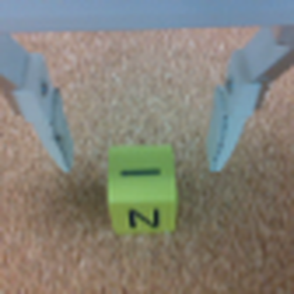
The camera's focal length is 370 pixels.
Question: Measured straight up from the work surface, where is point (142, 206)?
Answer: 3.0 cm

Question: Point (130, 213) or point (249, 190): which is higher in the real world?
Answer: Point (130, 213)

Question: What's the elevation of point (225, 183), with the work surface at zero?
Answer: 0.0 cm

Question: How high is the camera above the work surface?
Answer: 19.0 cm

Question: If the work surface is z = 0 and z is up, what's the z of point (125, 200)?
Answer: 3.4 cm

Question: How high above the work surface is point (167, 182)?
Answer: 3.5 cm

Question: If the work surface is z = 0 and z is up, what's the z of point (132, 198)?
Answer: 3.4 cm

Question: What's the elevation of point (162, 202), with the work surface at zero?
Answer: 3.2 cm

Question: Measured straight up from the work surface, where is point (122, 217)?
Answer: 1.9 cm

